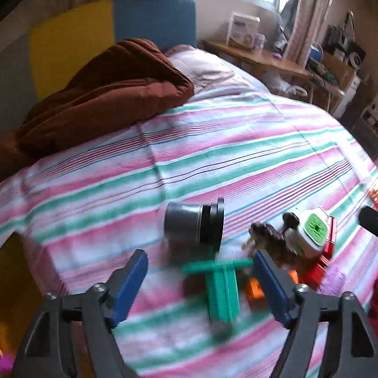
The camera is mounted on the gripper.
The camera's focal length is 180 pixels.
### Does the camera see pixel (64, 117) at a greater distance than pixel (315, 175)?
nope

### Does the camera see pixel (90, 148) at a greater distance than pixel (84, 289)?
yep

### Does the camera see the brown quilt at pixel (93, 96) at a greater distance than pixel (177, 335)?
yep

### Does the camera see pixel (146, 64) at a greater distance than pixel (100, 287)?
yep

